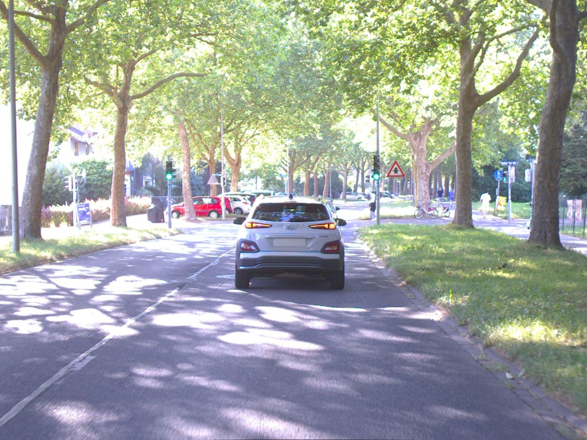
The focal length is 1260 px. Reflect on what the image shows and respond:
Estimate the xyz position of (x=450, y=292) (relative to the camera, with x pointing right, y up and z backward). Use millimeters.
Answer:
(2259, -1031, -18070)

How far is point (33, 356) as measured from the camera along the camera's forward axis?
11.9 m

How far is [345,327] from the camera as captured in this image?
14724mm

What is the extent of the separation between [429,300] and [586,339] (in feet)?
21.4

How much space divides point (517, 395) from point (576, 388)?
27.0 inches

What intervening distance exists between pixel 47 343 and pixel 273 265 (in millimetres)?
7479

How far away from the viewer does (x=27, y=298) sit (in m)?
18.6

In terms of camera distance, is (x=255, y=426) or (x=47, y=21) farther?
(x=47, y=21)

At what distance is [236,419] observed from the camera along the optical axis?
8610mm

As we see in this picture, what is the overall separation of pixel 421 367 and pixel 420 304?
21.4 feet

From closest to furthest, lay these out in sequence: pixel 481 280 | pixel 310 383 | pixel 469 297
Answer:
1. pixel 310 383
2. pixel 469 297
3. pixel 481 280

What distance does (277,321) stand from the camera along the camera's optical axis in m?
15.5

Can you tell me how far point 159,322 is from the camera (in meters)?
15.2

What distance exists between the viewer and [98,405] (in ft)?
30.0

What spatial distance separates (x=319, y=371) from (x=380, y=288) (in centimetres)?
989

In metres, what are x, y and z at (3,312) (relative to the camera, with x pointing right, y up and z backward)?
(-3.76, -1.19, -16.28)

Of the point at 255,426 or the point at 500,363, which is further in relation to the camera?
the point at 500,363

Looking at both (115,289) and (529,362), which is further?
(115,289)

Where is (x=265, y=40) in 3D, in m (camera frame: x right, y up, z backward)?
(-1.13, 7.25, -51.02)

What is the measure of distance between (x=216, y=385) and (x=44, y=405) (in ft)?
5.00

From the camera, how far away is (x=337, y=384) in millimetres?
10258

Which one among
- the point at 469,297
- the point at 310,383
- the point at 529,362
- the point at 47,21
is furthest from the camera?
the point at 47,21

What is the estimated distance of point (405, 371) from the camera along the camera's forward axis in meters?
11.1
